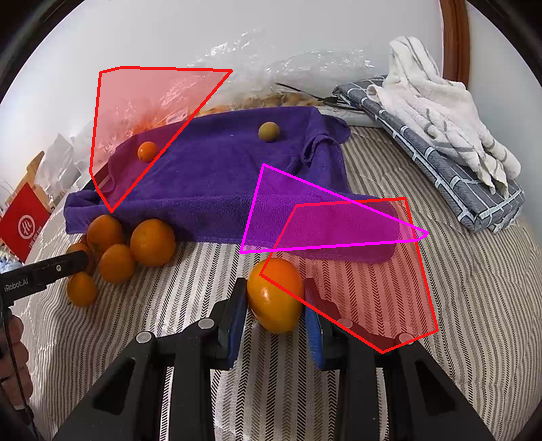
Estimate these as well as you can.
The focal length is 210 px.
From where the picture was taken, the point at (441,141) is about 15 centimetres away.
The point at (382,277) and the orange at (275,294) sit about 8 centimetres from each other.
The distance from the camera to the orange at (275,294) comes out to 10 centimetres.
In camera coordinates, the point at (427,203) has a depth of 16 centimetres.
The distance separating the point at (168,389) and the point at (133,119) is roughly 47 centimetres.
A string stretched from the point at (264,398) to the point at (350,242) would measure 11 centimetres.
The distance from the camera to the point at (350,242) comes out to 13 centimetres.
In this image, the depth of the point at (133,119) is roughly 32 centimetres.
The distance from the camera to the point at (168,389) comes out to 8 centimetres.
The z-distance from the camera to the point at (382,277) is 12 centimetres.
